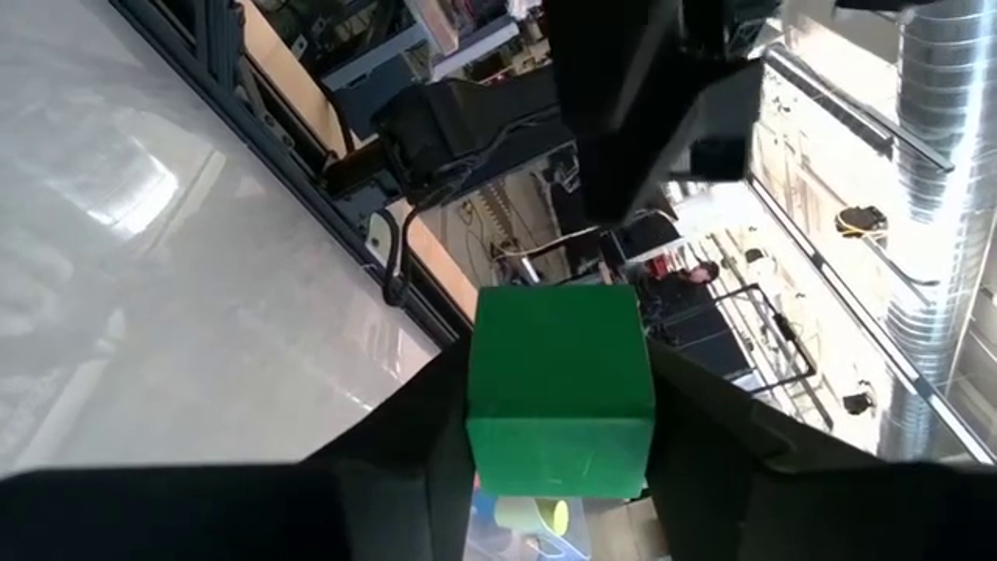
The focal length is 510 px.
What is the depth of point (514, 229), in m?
4.805
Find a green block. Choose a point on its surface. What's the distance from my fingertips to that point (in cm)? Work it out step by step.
Where the fingertips would meet: at (544, 366), depth ≈ 10.9 cm
Green block: at (558, 384), depth ≈ 8.6 cm
Forward = object depth - fingertip depth = 8.6 - 10.9 = -2.3 cm
Right of the fingertips ≈ 0.0 cm
Down from the fingertips ≈ -0.1 cm
Distance = √(forward² + right² + down²) = √((-2.3)² + 0.0² + (-0.1)²) = 2.3 cm
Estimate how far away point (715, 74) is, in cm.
14.6
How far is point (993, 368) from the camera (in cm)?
323.9
